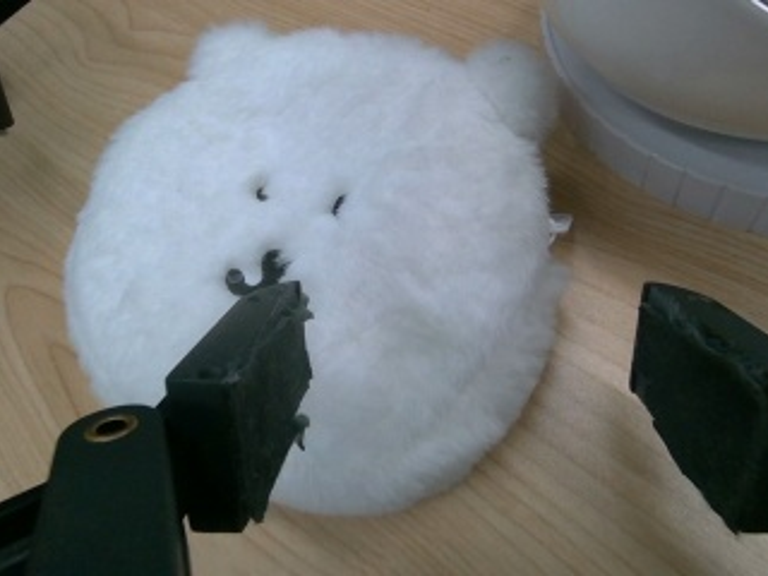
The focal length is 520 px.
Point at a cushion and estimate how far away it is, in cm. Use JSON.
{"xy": [318, 241], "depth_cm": 13.3}
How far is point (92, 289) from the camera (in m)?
0.14
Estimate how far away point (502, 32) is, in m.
0.20
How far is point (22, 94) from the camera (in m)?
0.25
